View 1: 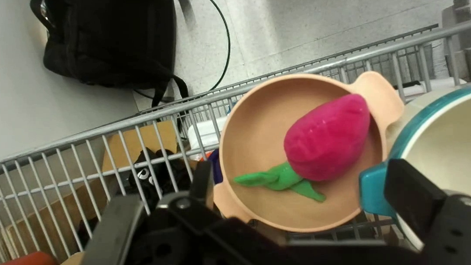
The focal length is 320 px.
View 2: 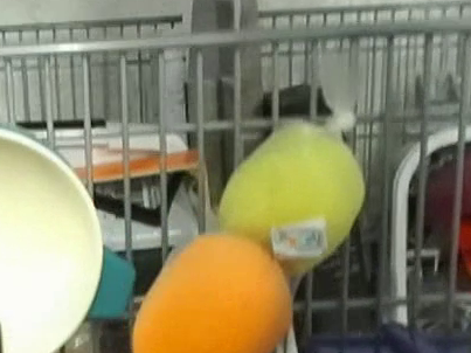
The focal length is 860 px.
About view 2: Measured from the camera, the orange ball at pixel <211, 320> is 364 millimeters away.
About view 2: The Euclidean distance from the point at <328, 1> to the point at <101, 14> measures 298 millimeters.
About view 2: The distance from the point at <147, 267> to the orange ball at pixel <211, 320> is 447 millimeters.
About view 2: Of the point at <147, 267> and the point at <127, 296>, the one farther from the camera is the point at <147, 267>.
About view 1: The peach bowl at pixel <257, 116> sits 258 millimeters from the camera.
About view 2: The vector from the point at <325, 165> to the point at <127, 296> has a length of 115 millimeters.
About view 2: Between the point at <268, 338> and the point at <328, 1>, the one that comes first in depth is the point at <268, 338>.
